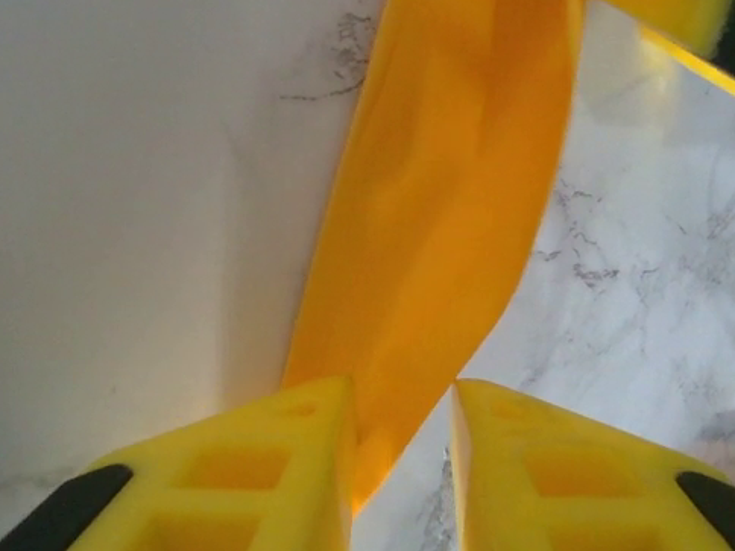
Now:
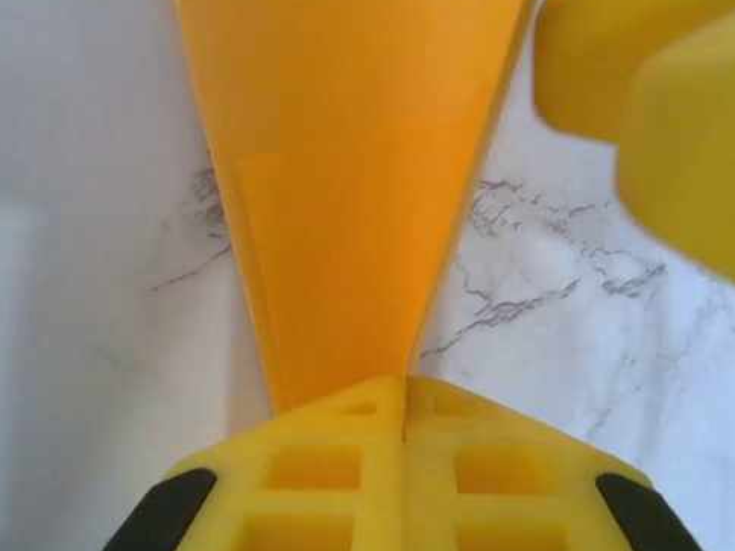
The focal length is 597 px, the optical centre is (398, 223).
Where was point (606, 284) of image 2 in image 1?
[576, 266]
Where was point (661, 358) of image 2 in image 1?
[589, 347]
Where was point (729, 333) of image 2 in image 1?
[639, 350]
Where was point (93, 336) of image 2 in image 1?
[225, 116]
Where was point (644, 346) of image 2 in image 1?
[582, 331]
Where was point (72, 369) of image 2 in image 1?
[200, 137]
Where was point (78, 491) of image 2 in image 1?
[168, 245]
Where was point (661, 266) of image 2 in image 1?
[615, 271]
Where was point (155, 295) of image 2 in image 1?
[280, 105]
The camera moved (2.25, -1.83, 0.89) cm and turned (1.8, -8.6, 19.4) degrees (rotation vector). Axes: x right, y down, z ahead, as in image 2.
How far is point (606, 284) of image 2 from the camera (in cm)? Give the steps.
Same point in image 1: (576, 266)
Lens distortion: small
Corrected for the turn = (576, 266) rotated by (-1.8, 8.6, -19.4) degrees = (685, 207)
Shift in x = 685 - 606 = 79 px
Pixels from centre = 685 - 398 = 287 px
Depth = (focal length * move right - pixels from centre * move ahead) / shift = (597 * 2.25 - 287 * 0.89) / 79 = (1343.25 - 255.43) / 79 = 1087.82 / 79 = 13.8 cm
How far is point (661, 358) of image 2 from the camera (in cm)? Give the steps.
Same point in image 1: (589, 347)
Lens distortion: small
Corrected for the turn = (589, 347) rotated by (-1.8, 8.6, -19.4) degrees = (730, 284)
Shift in y = 284 - 358 = -74 px
Pixels from centre = 284 - 223 = 61 px
Depth = (focal length * move down - pixels from centre * move ahead) / shift = (597 * (-1.83) - 61 * 0.89) / (-74) = (-1092.51 - 54.29) / (-74) = -1146.8 / (-74) = 15.5 cm
